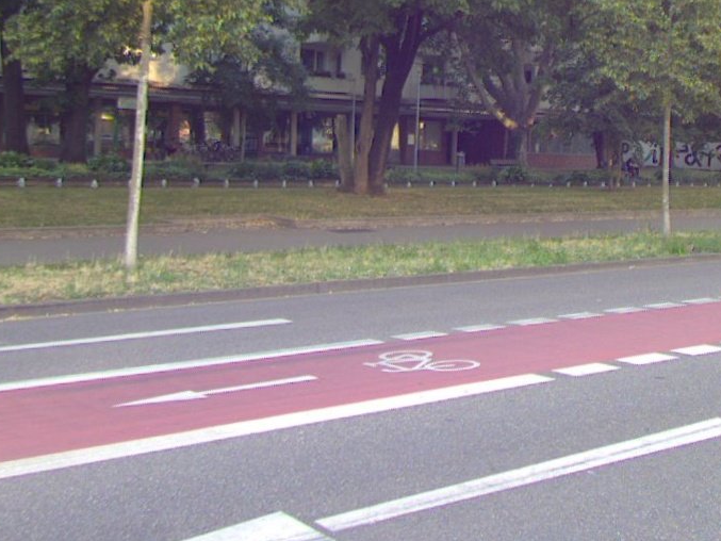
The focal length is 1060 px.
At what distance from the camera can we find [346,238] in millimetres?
17442

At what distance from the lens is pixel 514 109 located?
5259cm

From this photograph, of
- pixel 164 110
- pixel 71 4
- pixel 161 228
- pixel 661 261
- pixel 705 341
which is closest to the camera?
pixel 705 341

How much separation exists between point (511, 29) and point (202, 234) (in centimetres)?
804

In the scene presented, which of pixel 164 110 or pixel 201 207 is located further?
pixel 164 110

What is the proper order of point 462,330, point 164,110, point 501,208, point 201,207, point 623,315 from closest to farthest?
point 462,330, point 623,315, point 201,207, point 501,208, point 164,110

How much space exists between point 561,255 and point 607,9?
16.6 feet

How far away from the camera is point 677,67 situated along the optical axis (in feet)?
58.5

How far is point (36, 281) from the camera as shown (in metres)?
11.7

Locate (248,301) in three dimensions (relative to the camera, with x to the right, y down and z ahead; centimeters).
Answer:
(-117, 30, 1146)

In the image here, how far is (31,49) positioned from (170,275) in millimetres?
3167

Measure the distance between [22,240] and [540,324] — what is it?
8985 mm

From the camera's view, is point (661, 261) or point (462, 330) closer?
point (462, 330)

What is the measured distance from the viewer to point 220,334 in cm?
929

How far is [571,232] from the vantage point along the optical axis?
1921 centimetres

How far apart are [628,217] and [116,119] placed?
131 ft

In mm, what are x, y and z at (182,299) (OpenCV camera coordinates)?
(-1869, 284, 11440)

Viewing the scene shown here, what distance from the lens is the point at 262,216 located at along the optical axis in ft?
64.7

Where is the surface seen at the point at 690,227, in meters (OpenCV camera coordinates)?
(6.65, -0.82, 20.88)

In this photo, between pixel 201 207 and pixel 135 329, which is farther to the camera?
pixel 201 207

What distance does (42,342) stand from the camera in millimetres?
8871

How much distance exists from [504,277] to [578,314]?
11.7 ft

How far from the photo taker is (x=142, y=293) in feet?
36.8
